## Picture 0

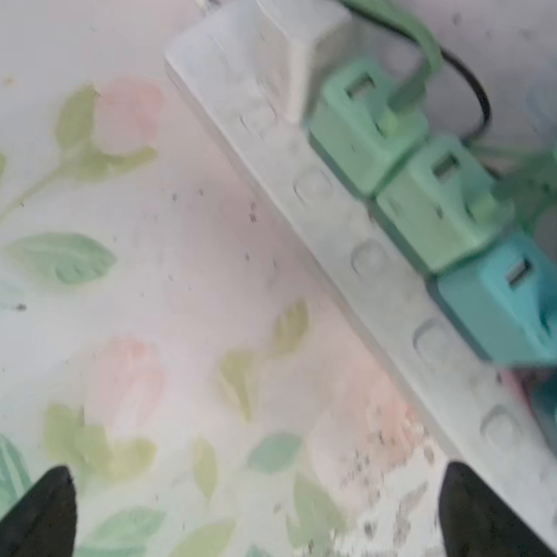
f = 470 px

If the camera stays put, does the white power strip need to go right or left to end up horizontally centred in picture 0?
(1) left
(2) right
1
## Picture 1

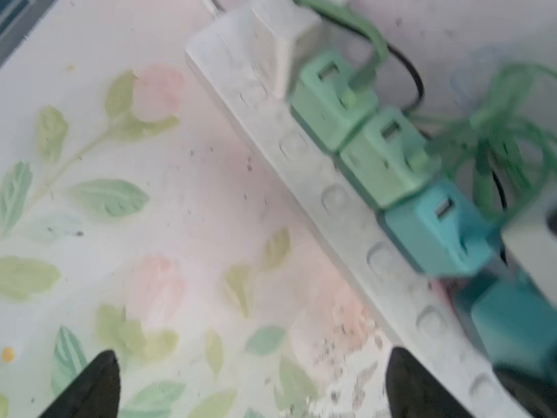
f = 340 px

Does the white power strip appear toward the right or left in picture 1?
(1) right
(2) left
1
